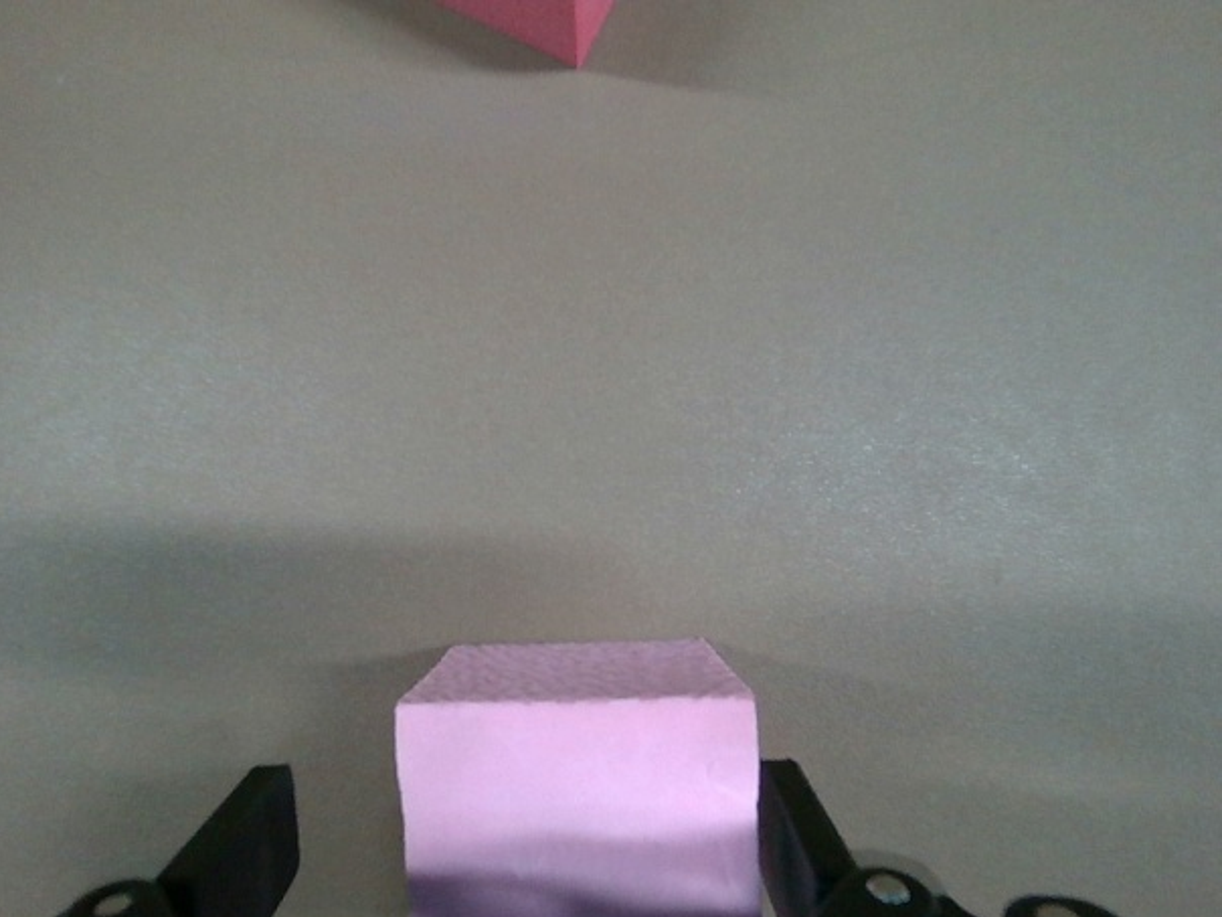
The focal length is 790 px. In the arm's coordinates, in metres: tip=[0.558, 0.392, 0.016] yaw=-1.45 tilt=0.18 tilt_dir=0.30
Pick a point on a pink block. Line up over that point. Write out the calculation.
Pink block: at (575, 800)
Where the gripper would land: (527, 774)
Gap right in the image ≈ 0.012 m
Gap up in the image ≈ 0.009 m (measured in the arm's xy plane; from this camera angle, the point appears below the landing spot)
Image right, in the arm's axes = (cos(yaw), sin(yaw)) = (cos(-1.45), sin(-1.45)) = (0.121, -0.993)
Image up, in the arm's axes = (-sin(yaw), cos(yaw)) = (0.993, 0.121)
Move = gap right × image right + gap up × image up = 0.012 × (0.121, -0.993) + 0.009 × (0.993, 0.121) = (0.010, -0.011) m
Target = tip + move = (0.558, 0.392) + (0.010, -0.011) = (0.568, 0.381) m
Length of the move = √(0.010² + (-0.011)²) = 0.015 m
Lined up before moving (within 0.02 m)? 0.015 < 0.02, so yes
